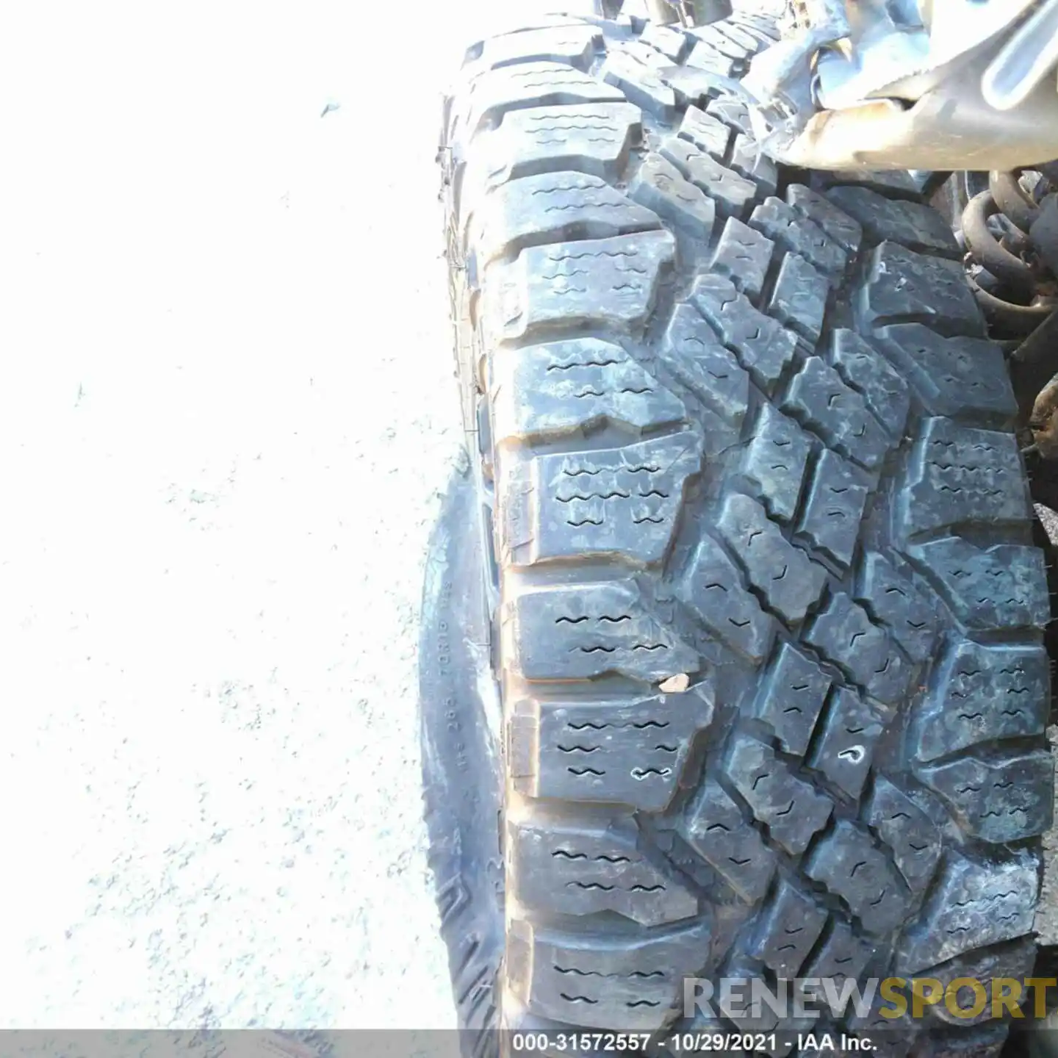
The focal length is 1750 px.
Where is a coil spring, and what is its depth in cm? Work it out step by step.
Position in the image: (1007, 257)
Endpoints: (995, 173), (1019, 337)
Span in the image = √((1019 − 995)² + (337 − 173)²) = 166 px
True span ≈ 12.0 cm
Distance = focal length × true span ÷ span in the image = 1750 × 12.0 ÷ 166 = 126.5 cm
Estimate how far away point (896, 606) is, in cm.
93.9
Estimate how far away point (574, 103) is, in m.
1.028
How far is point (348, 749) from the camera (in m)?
1.589
